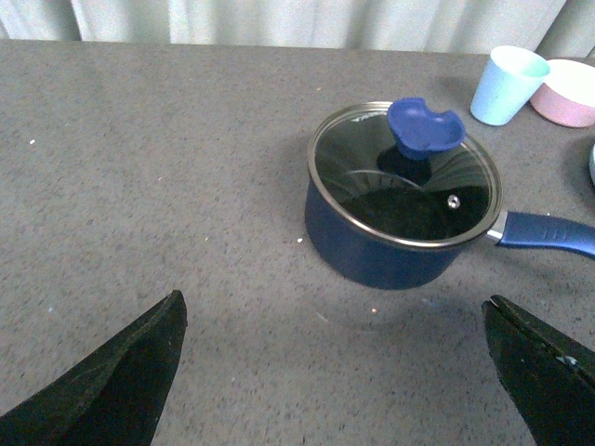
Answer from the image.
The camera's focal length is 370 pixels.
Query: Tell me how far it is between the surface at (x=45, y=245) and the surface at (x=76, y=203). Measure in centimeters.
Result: about 5.3 cm
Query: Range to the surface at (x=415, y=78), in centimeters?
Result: about 57.3 cm
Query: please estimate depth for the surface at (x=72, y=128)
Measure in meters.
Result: about 0.432 m
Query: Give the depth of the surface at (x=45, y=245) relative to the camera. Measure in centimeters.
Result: about 33.5 cm
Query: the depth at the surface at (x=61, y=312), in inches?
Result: about 11.7 in
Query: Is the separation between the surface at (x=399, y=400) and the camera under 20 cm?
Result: no
